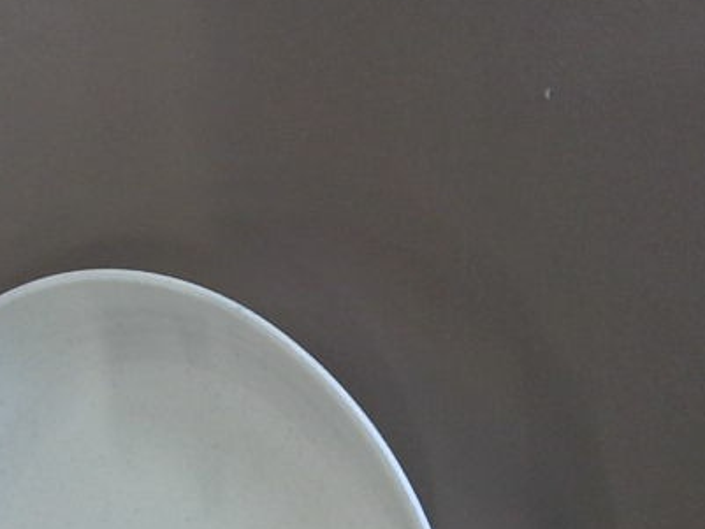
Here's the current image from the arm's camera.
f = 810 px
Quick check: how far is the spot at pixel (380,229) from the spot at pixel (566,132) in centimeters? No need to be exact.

5cm

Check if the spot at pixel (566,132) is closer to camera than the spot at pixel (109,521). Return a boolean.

true

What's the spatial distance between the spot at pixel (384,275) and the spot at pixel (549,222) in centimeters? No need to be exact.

5cm

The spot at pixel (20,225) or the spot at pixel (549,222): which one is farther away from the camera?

the spot at pixel (20,225)

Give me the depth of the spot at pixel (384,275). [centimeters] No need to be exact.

22cm

